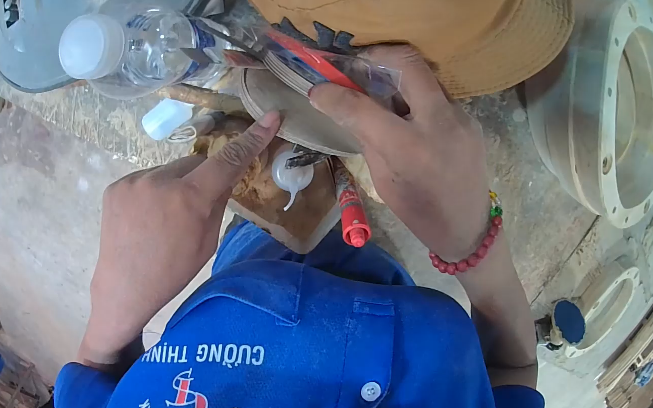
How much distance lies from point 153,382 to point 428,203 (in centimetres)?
18.9

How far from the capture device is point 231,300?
0.176 meters

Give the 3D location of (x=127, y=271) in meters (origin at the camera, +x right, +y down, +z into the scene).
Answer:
(-0.115, 0.039, 0.152)

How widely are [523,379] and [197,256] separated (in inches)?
13.25

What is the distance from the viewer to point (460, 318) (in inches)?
8.24

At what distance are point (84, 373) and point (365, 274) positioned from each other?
0.948ft

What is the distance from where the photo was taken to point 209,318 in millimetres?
171

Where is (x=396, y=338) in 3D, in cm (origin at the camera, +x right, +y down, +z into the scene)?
(4.7, 8.2, 17.7)

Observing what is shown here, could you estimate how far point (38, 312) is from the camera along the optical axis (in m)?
1.523

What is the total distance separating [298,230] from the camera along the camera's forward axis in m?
0.313

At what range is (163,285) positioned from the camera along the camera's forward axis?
0.530ft

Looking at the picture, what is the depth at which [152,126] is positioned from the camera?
27.5 cm

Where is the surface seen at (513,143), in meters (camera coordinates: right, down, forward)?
(0.258, -0.082, 0.363)

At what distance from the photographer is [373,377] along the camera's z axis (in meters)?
0.163

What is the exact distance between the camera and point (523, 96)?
332mm

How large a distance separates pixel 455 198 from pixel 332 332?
0.344 feet
